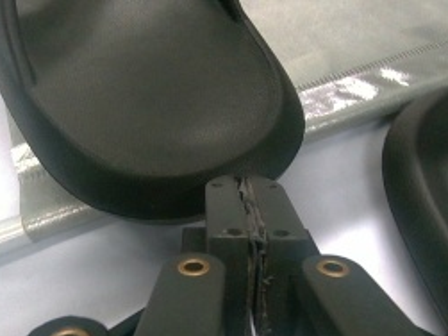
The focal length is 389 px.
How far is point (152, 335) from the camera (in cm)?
5.9
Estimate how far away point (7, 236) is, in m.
0.133
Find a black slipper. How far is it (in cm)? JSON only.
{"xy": [142, 90], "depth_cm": 12.7}
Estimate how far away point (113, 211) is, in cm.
11.8
